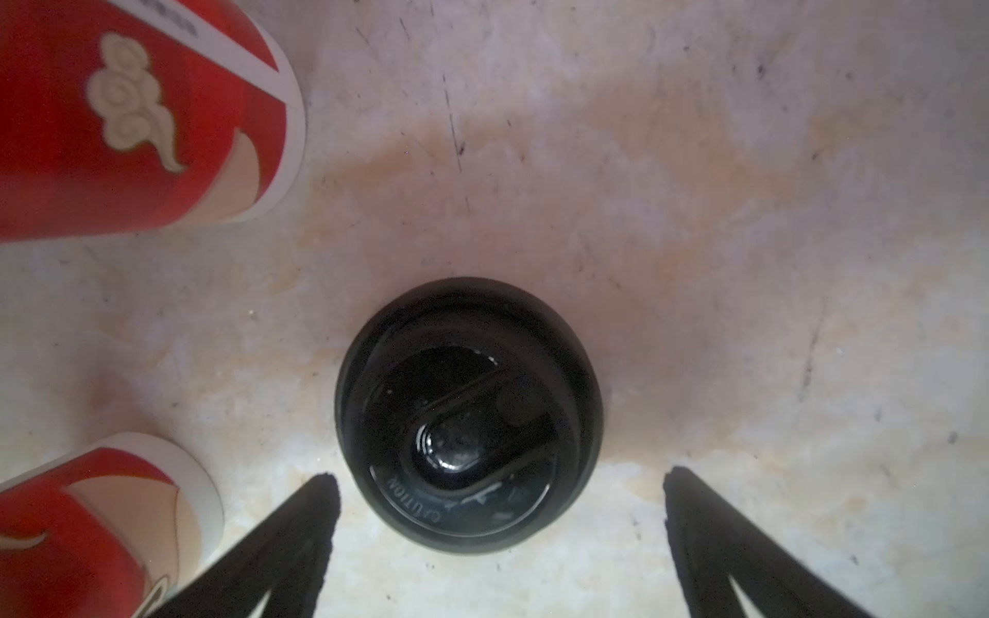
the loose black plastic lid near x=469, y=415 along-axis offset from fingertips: 1.8 centimeters.
